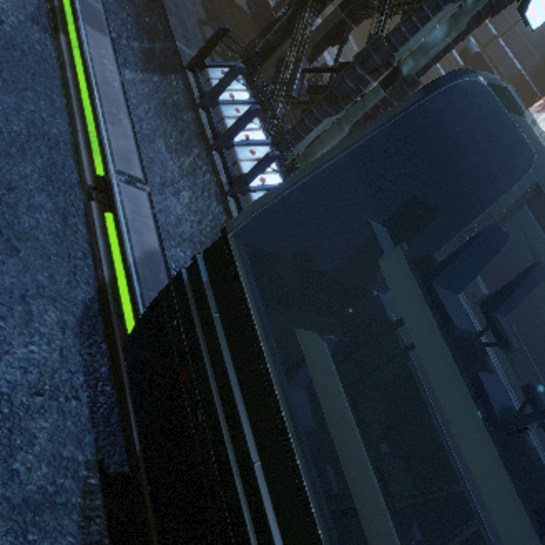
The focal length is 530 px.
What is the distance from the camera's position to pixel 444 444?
19.2 ft

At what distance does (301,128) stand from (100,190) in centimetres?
403

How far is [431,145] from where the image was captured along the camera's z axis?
4.92 metres

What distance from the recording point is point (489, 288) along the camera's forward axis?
21.2 meters

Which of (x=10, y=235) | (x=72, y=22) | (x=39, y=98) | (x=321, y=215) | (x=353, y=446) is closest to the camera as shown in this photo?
(x=353, y=446)

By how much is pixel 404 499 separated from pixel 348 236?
280cm

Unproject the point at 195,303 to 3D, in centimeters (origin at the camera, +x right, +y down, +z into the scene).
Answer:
(-71, 33, 552)

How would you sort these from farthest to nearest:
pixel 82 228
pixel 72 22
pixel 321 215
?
pixel 72 22 > pixel 82 228 > pixel 321 215

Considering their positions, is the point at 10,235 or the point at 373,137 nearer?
the point at 373,137

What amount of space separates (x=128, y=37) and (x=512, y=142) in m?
10.3

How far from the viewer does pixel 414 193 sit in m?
5.46

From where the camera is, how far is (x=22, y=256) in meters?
7.92

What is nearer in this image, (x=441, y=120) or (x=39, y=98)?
(x=441, y=120)

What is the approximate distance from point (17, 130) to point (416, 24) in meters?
6.85

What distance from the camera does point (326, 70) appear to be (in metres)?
11.1

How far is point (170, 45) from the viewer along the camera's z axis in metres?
12.9

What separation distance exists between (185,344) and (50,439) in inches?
92.5

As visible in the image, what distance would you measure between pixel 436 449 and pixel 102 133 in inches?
285

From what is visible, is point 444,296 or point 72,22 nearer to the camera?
point 444,296

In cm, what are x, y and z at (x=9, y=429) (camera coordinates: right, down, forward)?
(-280, 176, 634)

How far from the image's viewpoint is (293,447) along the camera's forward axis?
4.13 meters

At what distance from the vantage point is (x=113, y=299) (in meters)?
8.22

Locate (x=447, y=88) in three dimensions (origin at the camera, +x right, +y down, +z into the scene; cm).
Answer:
(149, -152, 441)
